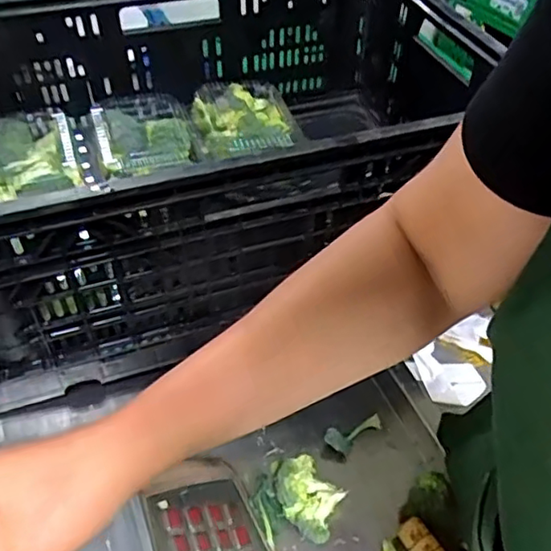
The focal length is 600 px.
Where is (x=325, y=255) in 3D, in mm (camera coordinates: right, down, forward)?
(32, -13, 385)

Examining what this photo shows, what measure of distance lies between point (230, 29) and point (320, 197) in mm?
386

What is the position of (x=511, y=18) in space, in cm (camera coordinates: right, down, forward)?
(54.3, -59.1, 137.4)

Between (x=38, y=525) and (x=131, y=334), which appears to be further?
(x=131, y=334)

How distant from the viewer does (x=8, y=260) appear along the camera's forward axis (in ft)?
1.550

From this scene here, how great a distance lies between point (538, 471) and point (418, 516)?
1.046 ft

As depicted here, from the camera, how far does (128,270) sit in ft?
1.757

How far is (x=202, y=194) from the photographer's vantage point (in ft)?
1.626

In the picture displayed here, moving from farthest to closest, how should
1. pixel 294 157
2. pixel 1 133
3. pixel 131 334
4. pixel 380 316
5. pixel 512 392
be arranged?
pixel 1 133
pixel 131 334
pixel 294 157
pixel 380 316
pixel 512 392

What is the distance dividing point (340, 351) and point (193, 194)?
206mm

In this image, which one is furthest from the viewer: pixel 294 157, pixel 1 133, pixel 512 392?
pixel 1 133

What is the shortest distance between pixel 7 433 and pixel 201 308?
0.730ft

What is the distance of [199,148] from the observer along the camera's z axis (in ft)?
2.497

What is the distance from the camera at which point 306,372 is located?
13.70 inches

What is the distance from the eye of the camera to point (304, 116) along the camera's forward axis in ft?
3.054

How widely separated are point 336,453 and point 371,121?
0.545 meters

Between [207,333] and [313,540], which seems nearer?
[313,540]

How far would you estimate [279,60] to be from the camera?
0.864 meters

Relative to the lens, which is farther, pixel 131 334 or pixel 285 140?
pixel 285 140

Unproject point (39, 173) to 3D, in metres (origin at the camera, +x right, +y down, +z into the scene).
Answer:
(-0.270, -0.118, 0.696)

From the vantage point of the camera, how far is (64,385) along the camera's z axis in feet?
1.931

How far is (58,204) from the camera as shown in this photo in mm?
445

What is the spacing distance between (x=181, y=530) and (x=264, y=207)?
272 mm
